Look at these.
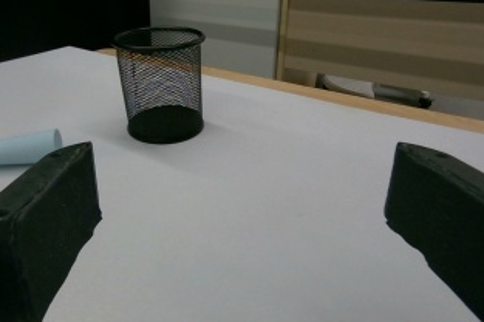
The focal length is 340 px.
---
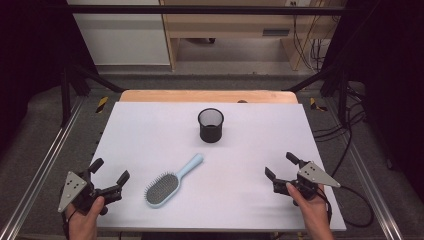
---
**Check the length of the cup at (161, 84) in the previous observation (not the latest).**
~12.5 cm

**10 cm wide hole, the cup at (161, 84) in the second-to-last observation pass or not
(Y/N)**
Y

